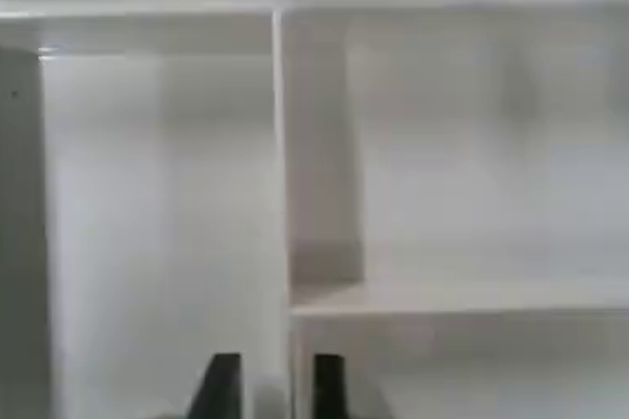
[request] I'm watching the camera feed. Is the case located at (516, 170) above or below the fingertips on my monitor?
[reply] above
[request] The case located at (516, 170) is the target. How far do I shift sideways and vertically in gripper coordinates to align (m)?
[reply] 0.064 metres right and 0.050 metres up
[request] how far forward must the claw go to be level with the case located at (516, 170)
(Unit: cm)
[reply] ~2.9 centimetres
